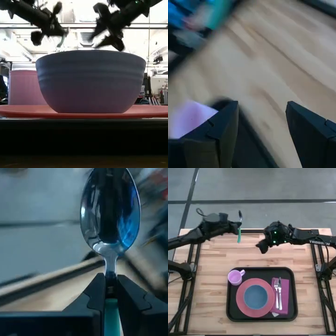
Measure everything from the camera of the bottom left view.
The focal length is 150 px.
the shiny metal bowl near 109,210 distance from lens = 0.103m
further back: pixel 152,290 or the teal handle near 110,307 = pixel 152,290
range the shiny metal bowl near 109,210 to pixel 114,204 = 0.005m
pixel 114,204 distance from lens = 0.102m
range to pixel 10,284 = 0.366m
